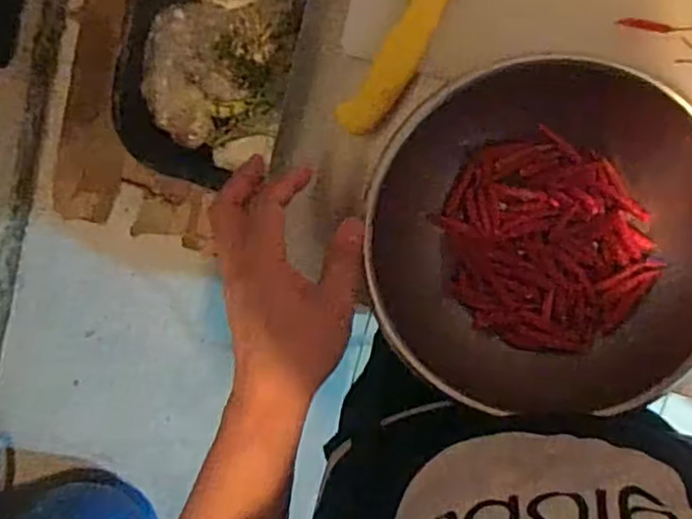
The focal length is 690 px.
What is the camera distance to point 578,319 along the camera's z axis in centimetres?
53.0

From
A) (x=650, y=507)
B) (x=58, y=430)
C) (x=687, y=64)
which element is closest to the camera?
(x=650, y=507)

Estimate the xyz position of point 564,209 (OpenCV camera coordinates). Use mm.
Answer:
(170, -39, 525)

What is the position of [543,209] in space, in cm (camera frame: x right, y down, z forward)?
(15.5, -3.9, 52.8)

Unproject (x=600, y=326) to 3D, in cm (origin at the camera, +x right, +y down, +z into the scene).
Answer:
(19.9, 5.2, 52.8)

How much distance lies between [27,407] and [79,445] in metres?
0.13

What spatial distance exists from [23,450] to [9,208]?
51.2 cm

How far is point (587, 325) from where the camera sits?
52.8cm

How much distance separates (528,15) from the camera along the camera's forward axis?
52.2 cm

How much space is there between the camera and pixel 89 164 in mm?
1403

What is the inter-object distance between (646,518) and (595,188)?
27.7cm

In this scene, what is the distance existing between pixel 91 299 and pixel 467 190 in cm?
113.0

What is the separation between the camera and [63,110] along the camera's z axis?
1409mm

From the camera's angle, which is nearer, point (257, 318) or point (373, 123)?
point (257, 318)

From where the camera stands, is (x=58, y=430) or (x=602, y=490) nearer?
(x=602, y=490)

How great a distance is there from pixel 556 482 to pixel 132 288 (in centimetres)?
126.6

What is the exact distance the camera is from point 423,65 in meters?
0.53

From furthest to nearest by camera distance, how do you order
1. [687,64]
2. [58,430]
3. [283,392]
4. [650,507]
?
1. [58,430]
2. [687,64]
3. [283,392]
4. [650,507]

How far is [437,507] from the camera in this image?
0.35 metres

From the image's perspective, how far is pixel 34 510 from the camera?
1.50 metres

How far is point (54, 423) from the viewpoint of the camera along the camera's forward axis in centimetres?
150.8

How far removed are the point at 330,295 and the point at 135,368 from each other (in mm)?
1195
